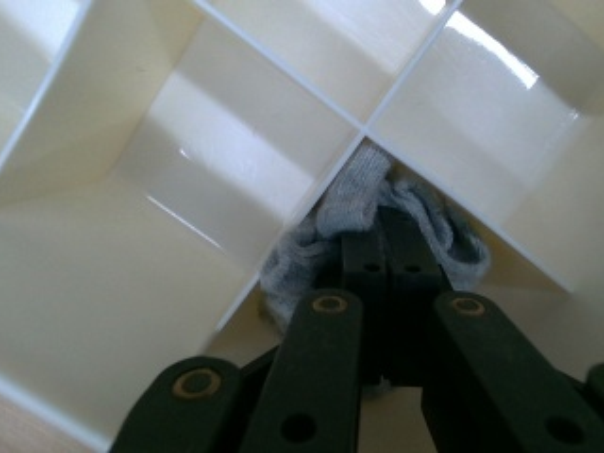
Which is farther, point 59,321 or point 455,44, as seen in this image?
point 455,44

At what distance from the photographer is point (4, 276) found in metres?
0.086

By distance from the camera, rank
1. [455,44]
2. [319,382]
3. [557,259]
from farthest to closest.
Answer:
[455,44], [557,259], [319,382]

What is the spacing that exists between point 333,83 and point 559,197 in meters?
0.075

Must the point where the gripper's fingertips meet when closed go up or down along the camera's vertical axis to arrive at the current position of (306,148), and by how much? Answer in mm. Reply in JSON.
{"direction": "up", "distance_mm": 31}

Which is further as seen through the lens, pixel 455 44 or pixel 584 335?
pixel 455 44

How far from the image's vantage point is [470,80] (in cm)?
12.0

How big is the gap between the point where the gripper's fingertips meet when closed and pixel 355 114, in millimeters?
44

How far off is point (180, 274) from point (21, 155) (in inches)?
1.90

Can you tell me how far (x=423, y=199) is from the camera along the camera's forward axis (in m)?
0.100

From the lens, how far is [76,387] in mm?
75

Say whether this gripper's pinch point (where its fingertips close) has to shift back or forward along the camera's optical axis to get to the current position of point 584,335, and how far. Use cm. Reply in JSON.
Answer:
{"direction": "back", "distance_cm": 3.4}

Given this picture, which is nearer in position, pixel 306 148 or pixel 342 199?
pixel 342 199

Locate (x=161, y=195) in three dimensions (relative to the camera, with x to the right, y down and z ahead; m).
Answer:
(-0.046, -0.010, 0.139)

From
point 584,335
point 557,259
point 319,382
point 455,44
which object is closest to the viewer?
point 319,382

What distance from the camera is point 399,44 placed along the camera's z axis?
4.73 inches

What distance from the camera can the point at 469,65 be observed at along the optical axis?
0.392 feet

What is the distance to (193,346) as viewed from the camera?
10.3 centimetres

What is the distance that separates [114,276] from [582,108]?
14.2 centimetres

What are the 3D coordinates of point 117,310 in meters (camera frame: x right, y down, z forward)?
(-0.041, 0.019, 0.097)

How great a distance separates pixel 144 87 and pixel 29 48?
0.138ft

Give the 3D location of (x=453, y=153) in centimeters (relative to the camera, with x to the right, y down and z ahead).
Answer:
(4.8, -2.3, 12.6)

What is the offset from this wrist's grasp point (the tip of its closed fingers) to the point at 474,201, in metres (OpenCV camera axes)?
(0.037, -0.015, 0.018)

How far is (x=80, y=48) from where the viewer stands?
0.288ft

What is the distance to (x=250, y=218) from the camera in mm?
138

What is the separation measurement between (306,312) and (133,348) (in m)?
0.045

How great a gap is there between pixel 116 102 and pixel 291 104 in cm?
4.9
